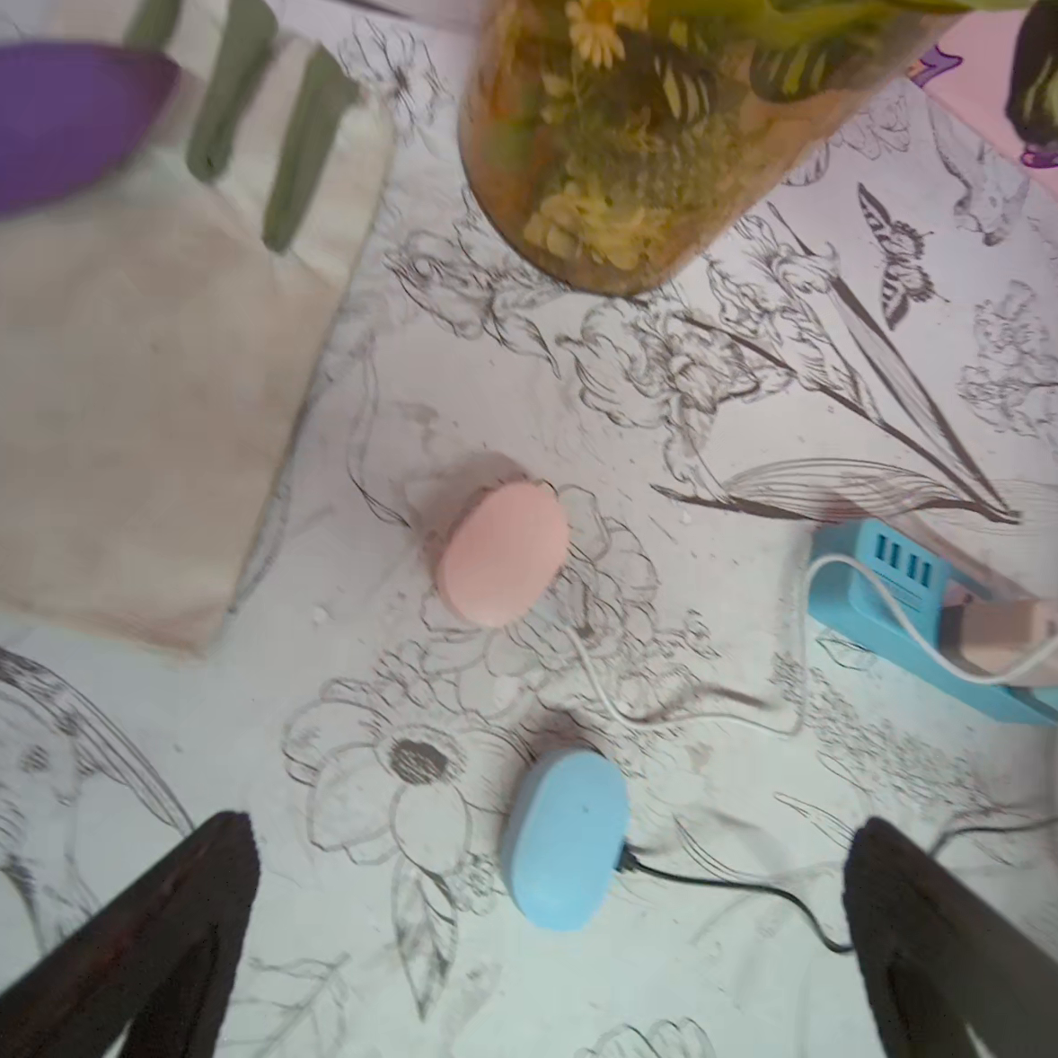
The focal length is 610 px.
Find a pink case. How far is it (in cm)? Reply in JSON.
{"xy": [507, 564], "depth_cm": 23.9}
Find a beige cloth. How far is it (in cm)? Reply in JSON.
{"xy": [73, 401], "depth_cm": 21.2}
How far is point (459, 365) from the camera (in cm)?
27.5
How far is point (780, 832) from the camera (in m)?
0.287
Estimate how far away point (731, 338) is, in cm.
33.7
